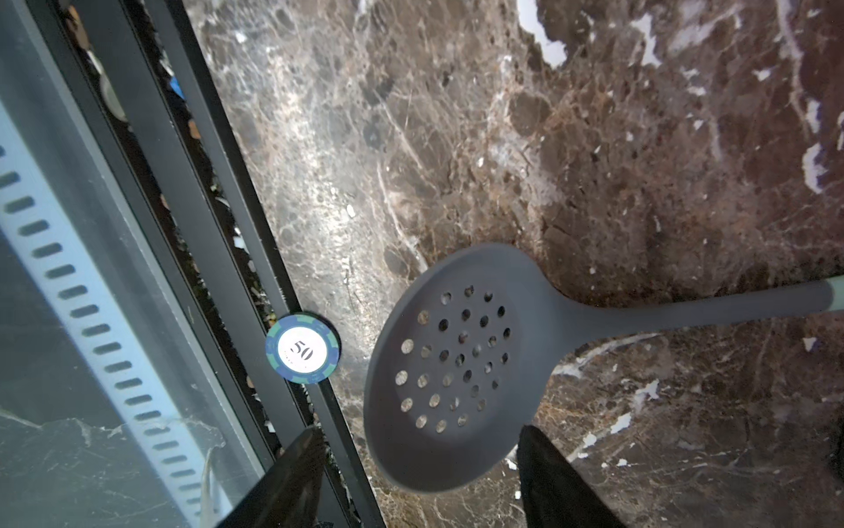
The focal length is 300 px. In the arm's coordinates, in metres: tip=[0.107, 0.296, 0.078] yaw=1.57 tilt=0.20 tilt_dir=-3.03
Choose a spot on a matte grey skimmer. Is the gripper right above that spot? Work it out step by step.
Matte grey skimmer: at (457, 366)
Where the gripper would land: (421, 379)
Error right in the picture ~ 0.017 m
Error up in the picture ~ -0.001 m
Picture right, in the arm's axes = (cos(yaw), sin(yaw)) = (cos(1.57), sin(1.57)) = (0.001, 1.000)
Picture up, in the arm's axes = (-sin(yaw), cos(yaw)) = (-1.000, 0.001)
Move = error right * picture right + error up * picture up = 0.017 * (0.001, 1.000) + (-0.001) * (-1.000, 0.001) = (0.001, 0.017) m
New position = tip + move = (0.107, 0.296) + (0.001, 0.017) = (0.108, 0.313) m
Distance to move = sqrt(0.001**2 + 0.017**2) = 0.017 m
Lined up (within 0.02 m)? 0.017 < 0.02, so yes
